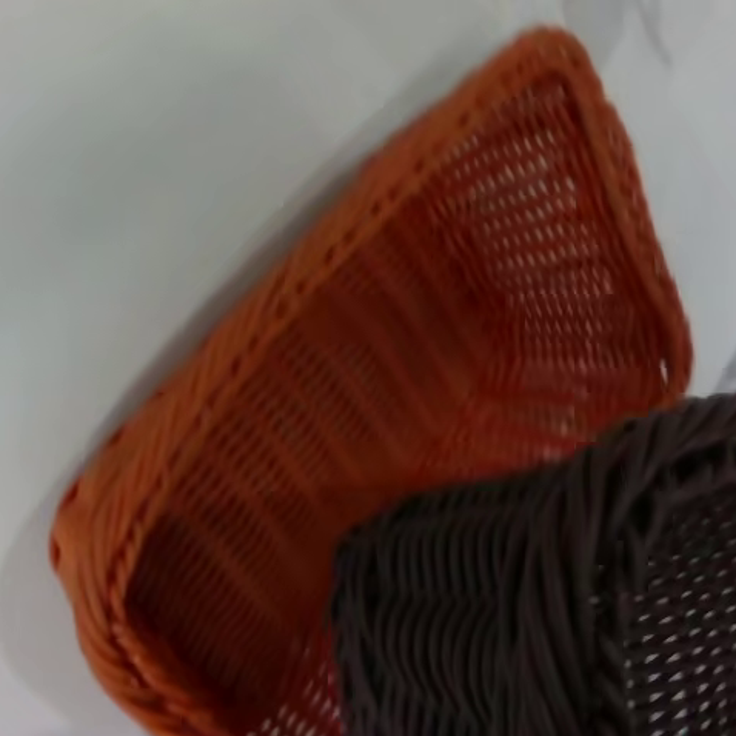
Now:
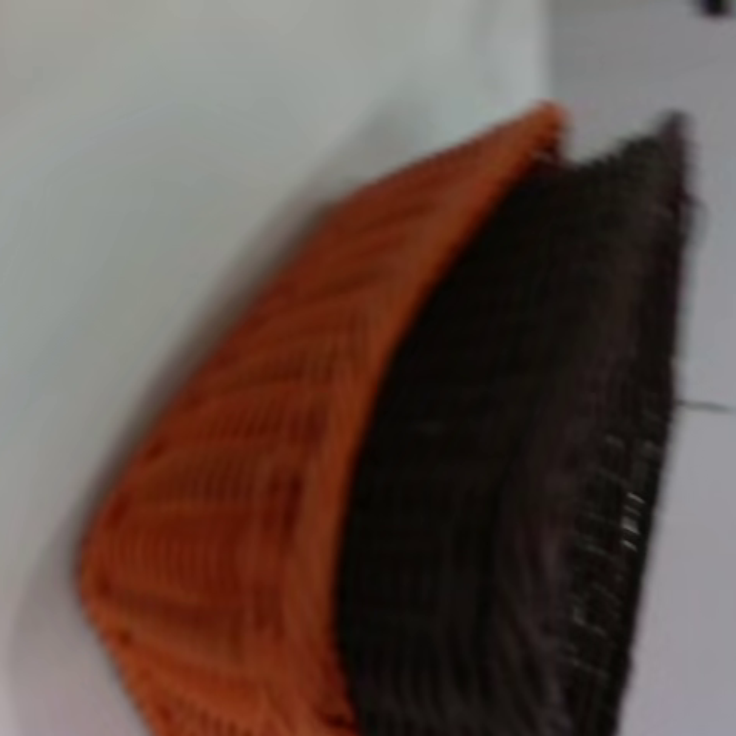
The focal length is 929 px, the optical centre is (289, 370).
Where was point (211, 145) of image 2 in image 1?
[180, 156]
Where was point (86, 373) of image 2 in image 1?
[27, 373]
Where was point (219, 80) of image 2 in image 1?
[185, 94]
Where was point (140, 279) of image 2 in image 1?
[91, 287]
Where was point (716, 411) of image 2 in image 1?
out of view
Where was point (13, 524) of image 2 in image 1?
out of view
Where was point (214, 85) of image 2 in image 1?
[180, 99]
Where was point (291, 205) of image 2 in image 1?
[312, 201]
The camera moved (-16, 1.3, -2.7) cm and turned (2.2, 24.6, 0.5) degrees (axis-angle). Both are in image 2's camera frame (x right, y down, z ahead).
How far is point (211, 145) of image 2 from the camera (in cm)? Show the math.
Same point in image 1: (180, 156)
Lens distortion: small
With the camera's turn undone = (180, 156) rotated by (-2.2, -24.6, -0.5) degrees = (-275, 165)
Shift in x = -275 - 211 = -486 px
Pixels from centre = -275 - 289 = -564 px
Depth = (focal length * move right - pixels from centre * move ahead) / shift = (929 * (-16) - (-564) * (-2.7)) / (-486) = (-14864 - 1522.8) / (-486) = -16386.8 / (-486) = 33.7 cm
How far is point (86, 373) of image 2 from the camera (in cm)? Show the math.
Same point in image 1: (27, 373)
Lens distortion: small
With the camera's turn undone = (27, 373) rotated by (-2.2, -24.6, -0.5) degrees = (-501, 420)
Shift in x = -501 - 86 = -587 px
Pixels from centre = -501 - 289 = -790 px
Depth = (focal length * move right - pixels from centre * move ahead) / shift = (929 * (-16) - (-790) * (-2.7)) / (-587) = (-14864 - 2133) / (-587) = -16997 / (-587) = 29.0 cm
